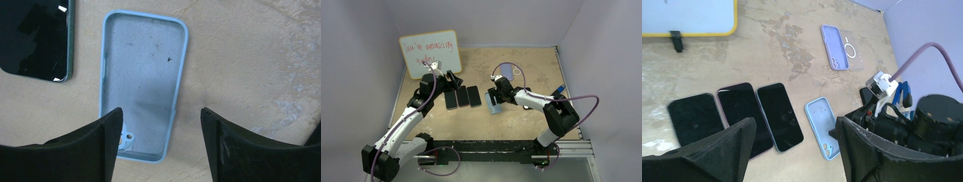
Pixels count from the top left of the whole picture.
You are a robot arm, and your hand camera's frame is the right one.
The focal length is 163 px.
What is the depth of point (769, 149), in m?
0.335
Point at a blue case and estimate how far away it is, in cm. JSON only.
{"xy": [823, 127], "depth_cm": 42.3}
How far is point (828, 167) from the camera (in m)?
0.403
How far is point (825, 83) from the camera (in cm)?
46.6
